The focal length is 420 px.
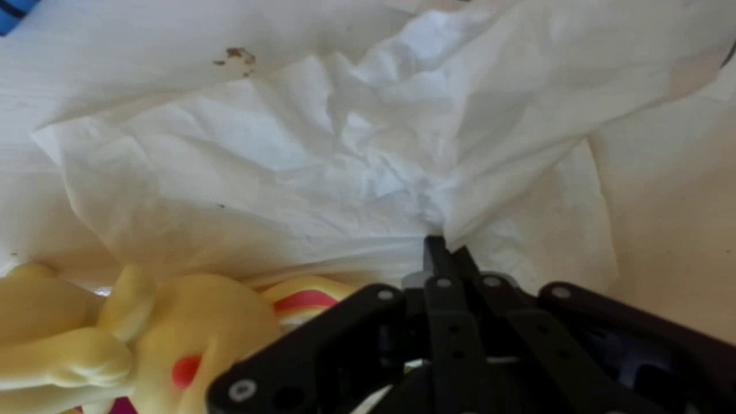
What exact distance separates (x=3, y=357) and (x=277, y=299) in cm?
8.0

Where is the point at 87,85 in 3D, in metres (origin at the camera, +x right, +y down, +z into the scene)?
(-0.080, -0.035, 0.119)

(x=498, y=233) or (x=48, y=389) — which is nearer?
(x=48, y=389)

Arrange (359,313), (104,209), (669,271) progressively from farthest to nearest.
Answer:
(669,271) > (104,209) > (359,313)

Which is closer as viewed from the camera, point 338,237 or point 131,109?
point 131,109

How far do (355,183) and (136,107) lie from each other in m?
0.07

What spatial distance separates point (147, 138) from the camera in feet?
0.42

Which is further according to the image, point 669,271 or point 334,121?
point 669,271

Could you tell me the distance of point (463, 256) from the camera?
15.1 centimetres

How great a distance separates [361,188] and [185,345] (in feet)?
0.25

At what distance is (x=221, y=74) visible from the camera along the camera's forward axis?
0.412 feet

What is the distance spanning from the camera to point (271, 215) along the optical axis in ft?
0.49

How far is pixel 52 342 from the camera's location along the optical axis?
0.379 feet

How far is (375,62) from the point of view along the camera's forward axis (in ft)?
0.43

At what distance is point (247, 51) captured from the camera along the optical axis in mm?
124

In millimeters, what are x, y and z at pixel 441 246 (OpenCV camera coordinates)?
(25, 13, 152)

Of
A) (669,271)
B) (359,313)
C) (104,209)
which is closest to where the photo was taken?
(359,313)

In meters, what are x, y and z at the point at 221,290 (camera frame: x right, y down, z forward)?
(-0.053, 0.028, 0.148)

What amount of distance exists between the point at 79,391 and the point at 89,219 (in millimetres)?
52

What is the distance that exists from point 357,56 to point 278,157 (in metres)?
0.04

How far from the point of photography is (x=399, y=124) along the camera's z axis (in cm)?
14.1

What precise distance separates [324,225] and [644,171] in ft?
0.48

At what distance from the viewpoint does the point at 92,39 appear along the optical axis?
0.374 ft
